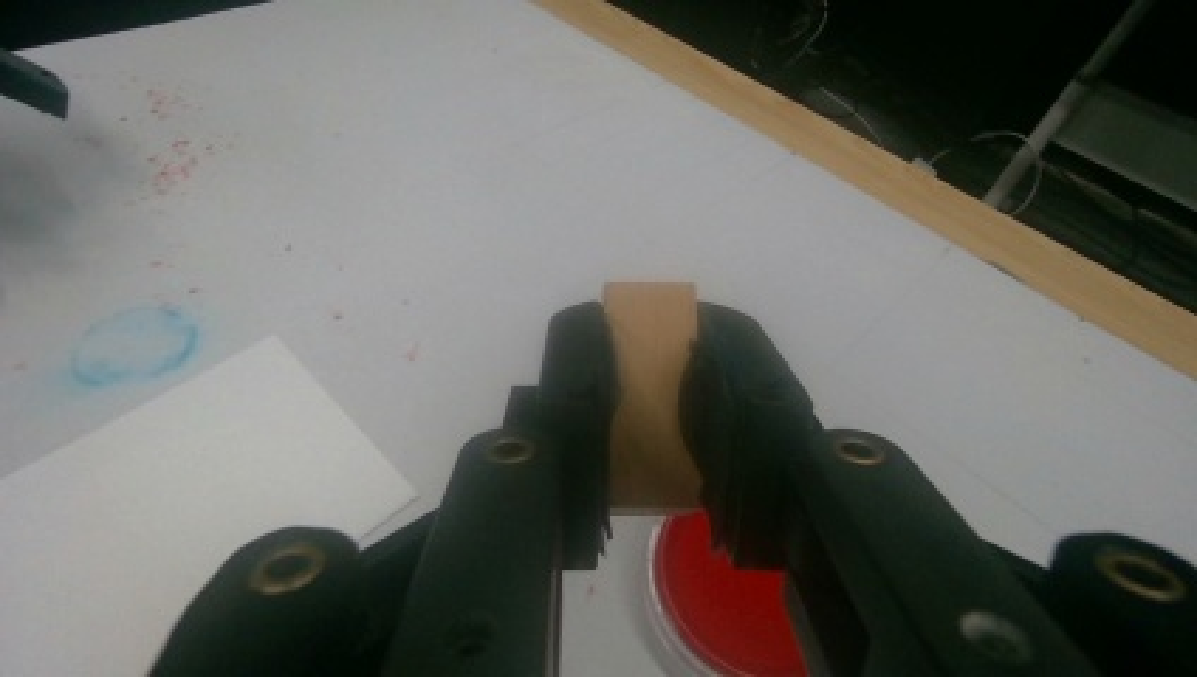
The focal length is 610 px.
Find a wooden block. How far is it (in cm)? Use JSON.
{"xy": [650, 387], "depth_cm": 10.0}
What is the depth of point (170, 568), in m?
0.213
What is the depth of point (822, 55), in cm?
174.3
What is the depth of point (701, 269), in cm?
33.9
